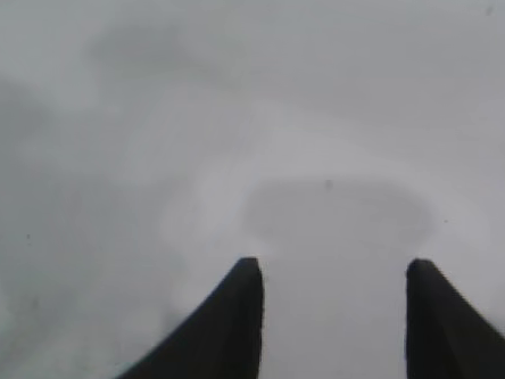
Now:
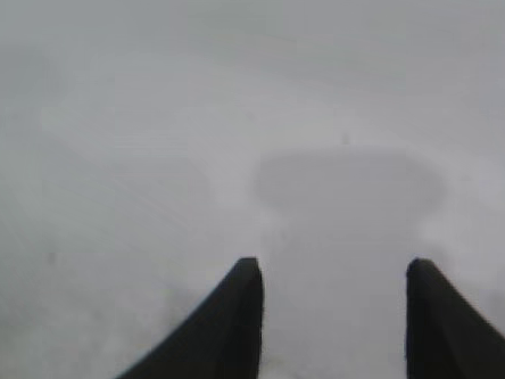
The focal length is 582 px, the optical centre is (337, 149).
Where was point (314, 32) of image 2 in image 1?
[296, 75]
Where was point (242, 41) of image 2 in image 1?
[225, 85]
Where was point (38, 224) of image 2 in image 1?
[19, 270]
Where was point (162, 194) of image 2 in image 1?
[144, 237]
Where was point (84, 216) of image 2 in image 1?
[66, 261]
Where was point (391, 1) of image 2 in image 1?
[370, 45]
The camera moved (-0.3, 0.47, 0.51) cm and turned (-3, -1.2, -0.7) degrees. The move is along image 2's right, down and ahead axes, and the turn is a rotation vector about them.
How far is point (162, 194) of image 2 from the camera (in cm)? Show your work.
Match in image 1: (144, 237)
Lens distortion: small
With the camera's turn undone = (144, 237) rotated by (3, 1.2, 0.7) degrees = (158, 203)
Disparity in y = 203 - 194 = 9 px, too small to triangulate
Depth by eye ≈ 25.9 cm
